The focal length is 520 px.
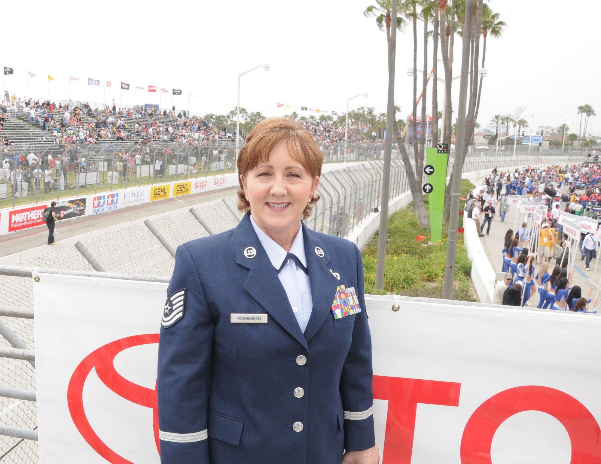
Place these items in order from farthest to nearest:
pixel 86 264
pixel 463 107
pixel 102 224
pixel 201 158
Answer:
pixel 201 158, pixel 102 224, pixel 463 107, pixel 86 264

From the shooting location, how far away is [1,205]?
18.6m

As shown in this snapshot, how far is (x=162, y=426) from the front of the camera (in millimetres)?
1816

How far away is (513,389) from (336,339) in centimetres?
89

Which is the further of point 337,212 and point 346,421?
point 337,212

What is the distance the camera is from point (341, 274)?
6.75 ft

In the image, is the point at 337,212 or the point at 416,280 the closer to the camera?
the point at 337,212

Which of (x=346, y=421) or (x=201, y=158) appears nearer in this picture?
(x=346, y=421)

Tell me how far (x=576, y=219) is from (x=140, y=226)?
11458mm

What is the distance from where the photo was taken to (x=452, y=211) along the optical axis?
12.9m

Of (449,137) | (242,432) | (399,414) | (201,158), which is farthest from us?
(201,158)

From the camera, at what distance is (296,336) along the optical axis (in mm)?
1787

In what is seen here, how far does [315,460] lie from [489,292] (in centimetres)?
1121

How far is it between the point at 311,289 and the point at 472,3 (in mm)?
12290

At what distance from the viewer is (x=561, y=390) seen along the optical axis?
2207 millimetres

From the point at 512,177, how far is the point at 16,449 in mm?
51870

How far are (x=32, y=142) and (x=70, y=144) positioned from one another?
2.29 metres

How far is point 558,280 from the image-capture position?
10688mm

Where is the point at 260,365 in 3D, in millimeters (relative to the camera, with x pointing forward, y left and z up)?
(1797, 137, -458)

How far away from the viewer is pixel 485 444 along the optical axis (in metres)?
2.29

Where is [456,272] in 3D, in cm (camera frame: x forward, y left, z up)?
(1650, -493, -127)

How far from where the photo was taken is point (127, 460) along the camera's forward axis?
259cm

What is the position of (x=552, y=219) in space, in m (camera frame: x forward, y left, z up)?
(20.28, -9.75, 0.47)
